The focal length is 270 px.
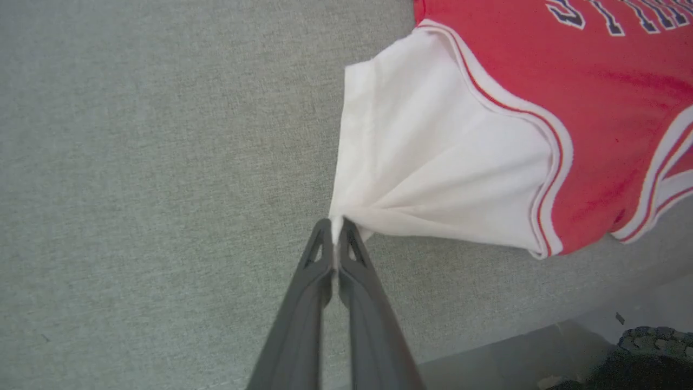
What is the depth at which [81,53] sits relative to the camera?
0.165 metres

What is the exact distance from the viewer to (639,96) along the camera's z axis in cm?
16.0

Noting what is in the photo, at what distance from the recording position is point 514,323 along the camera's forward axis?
149 millimetres

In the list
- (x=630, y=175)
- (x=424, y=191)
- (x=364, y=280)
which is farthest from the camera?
(x=630, y=175)

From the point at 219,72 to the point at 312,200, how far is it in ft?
0.317

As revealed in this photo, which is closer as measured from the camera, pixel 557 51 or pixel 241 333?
pixel 241 333

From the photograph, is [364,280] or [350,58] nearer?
[364,280]

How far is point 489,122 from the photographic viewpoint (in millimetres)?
145

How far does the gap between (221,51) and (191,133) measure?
2.22 inches

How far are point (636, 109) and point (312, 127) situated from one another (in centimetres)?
20.1

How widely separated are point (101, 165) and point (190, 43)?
90mm

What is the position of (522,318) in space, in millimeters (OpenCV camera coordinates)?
(103, 74, 150)

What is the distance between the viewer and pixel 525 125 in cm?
14.2

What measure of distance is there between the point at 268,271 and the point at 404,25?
17.2 centimetres

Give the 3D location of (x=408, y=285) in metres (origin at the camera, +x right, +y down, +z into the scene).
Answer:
(0.035, 0.052, 0.145)

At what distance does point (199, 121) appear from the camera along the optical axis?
0.495ft

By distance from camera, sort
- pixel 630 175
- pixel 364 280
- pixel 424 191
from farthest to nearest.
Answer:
1. pixel 630 175
2. pixel 424 191
3. pixel 364 280

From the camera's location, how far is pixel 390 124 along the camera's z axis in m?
0.139

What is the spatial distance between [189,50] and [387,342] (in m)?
0.192

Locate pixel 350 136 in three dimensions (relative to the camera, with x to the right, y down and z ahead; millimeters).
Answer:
(3, -27, 137)

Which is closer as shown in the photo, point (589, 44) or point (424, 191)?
point (424, 191)

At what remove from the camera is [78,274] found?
133mm

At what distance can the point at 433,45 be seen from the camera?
153 millimetres
